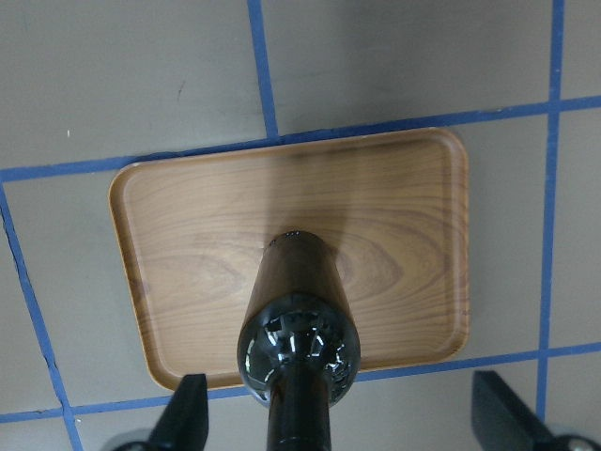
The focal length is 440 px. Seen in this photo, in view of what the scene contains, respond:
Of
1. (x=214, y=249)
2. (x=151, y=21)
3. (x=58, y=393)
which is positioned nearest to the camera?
(x=151, y=21)

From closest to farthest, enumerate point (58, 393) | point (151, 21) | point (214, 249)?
point (151, 21), point (214, 249), point (58, 393)

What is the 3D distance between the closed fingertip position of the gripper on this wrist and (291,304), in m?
0.088

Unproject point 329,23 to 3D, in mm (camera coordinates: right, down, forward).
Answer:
(21, -164, 350)

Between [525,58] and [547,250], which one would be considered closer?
[525,58]

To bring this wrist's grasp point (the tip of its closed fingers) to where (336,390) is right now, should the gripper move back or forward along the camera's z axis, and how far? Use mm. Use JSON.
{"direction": "forward", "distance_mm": 82}

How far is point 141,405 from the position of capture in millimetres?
441

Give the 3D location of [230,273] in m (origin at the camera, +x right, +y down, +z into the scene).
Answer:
(-0.068, 0.044, 0.406)

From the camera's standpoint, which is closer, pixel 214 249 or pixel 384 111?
pixel 384 111

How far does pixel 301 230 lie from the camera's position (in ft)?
1.299

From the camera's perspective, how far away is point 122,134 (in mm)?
369

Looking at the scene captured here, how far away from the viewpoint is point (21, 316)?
0.410 metres

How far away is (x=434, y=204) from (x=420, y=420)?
23.4 cm

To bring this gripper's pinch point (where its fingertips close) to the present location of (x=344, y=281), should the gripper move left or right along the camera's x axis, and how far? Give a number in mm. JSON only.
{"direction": "right", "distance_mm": 26}

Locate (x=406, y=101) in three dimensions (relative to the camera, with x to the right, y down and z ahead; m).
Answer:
(0.087, -0.106, 0.369)

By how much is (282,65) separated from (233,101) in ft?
0.165

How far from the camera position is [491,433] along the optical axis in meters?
0.132

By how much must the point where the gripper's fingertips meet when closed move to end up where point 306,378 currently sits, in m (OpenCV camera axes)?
(-0.011, 0.018, 0.058)

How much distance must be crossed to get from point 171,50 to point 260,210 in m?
0.151

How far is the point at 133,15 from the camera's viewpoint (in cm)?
34.4

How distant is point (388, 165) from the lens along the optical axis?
382 millimetres

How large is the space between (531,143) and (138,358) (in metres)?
0.416

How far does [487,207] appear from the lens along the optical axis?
397mm

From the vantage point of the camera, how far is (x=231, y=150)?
37.6 cm

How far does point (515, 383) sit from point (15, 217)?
508 millimetres

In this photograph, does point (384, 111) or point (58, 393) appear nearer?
point (384, 111)
